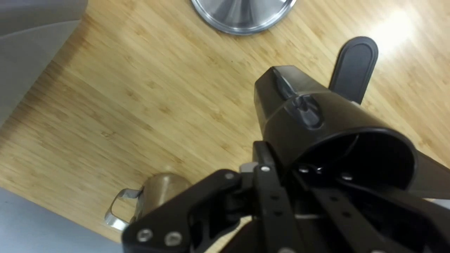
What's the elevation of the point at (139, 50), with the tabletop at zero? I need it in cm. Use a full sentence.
The point at (139, 50) is 0.0 cm above the tabletop.
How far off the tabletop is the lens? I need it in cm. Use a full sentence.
The lens's height over the tabletop is 30.1 cm.
